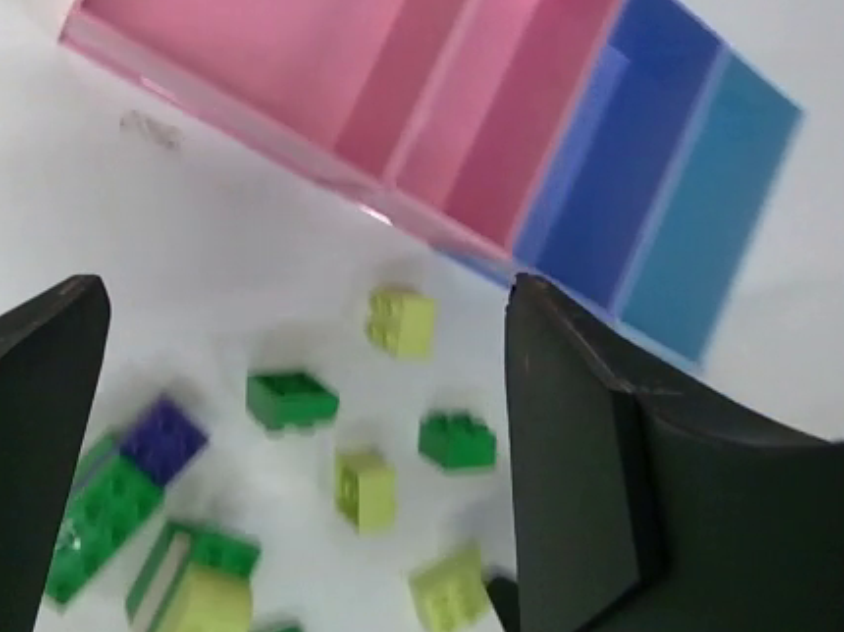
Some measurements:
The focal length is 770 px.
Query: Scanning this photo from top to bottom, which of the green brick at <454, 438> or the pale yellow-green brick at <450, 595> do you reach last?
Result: the pale yellow-green brick
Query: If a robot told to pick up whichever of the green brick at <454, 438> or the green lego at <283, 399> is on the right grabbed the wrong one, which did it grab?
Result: the green lego
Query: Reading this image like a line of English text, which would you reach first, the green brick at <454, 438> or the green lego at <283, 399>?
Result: the green lego
